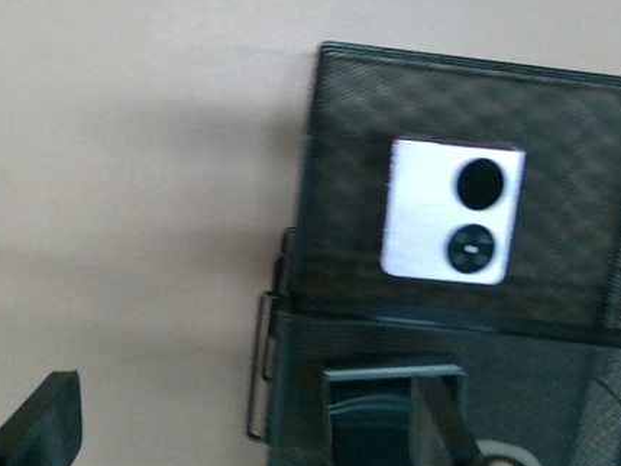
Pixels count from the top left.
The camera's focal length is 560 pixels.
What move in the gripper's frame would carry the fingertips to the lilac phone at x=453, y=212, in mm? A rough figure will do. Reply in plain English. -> In the end effector's own frame, reaching the lilac phone at x=453, y=212 takes a move of 112 mm right, 23 mm up and 173 mm forward.
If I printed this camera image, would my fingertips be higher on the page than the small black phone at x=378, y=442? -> Yes.
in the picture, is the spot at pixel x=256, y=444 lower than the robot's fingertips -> Yes.
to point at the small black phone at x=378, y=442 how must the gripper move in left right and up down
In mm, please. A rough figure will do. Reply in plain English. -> Lining the jaws up with the small black phone at x=378, y=442 requires a translation of 61 mm right and 96 mm down.
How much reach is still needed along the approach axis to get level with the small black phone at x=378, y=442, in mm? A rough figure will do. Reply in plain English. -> Only counting the approach direction, the small black phone at x=378, y=442 is forward of the fingertip plane by 127 mm.
